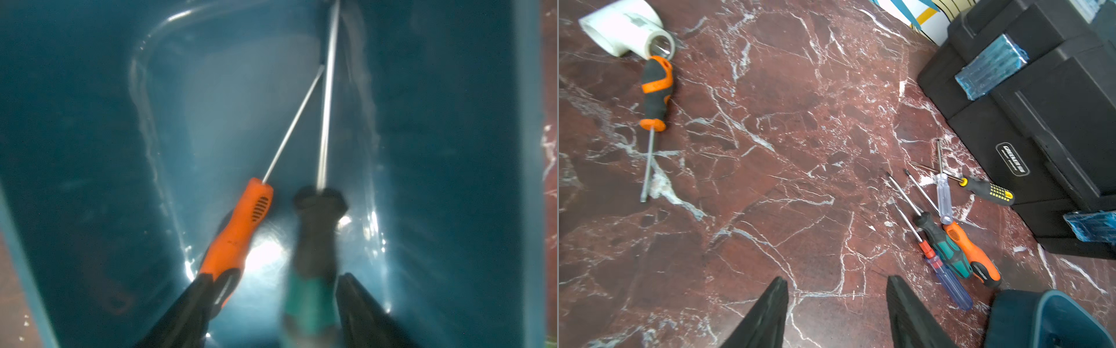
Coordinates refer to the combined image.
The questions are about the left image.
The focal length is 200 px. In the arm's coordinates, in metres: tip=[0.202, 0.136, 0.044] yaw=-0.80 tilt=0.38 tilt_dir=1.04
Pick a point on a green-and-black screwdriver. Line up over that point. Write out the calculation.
Green-and-black screwdriver: pixel (314, 271)
Spot straight below the gripper: (280, 250)
Error right in the picture ≈ 0.019 m
Error up in the picture ≈ 0.005 m (as if seen from straight overhead; perspective puts the point's pixel below the landing spot)
Picture right, in the arm's axes = (cos(yaw), sin(yaw)) = (cos(-0.80), sin(-0.80)) = (0.697, -0.717)
Picture up, in the arm's axes = (-sin(yaw), cos(yaw)) = (0.717, 0.697)
Move = error right * picture right + error up * picture up = 0.019 * (0.697, -0.717) + 0.005 * (0.717, 0.697) = (0.017, -0.010) m
Goal = tip + move = (0.202, 0.136) + (0.017, -0.010) = (0.219, 0.126) m
Distance to move = sqrt(0.017^2 + (-0.010)^2) = 0.01972 m
Lined up already (within 0.02 m)? 0.01972 < 0.02, so yes
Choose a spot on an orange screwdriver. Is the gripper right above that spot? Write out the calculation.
Orange screwdriver: pixel (238, 232)
Spot straight below the gripper: (280, 250)
Error right in the picture ≈ -0.021 m
Error up in the picture ≈ 0.020 m
Picture right, in the arm's axes = (cos(yaw), sin(yaw)) = (cos(-0.80), sin(-0.80)) = (0.697, -0.717)
Picture up, in the arm's axes = (-sin(yaw), cos(yaw)) = (0.717, 0.697)
Move = error right * picture right + error up * picture up = -0.021 * (0.697, -0.717) + 0.020 * (0.717, 0.697) = (0.000, 0.029) m
Goal = tip + move = (0.202, 0.136) + (0.000, 0.029) = (0.202, 0.165) m
Distance to move = sqrt(0.000^2 + 0.029^2) = 0.029 m
Lined up (within 0.02 m)? 0.029 >= 0.02, so no
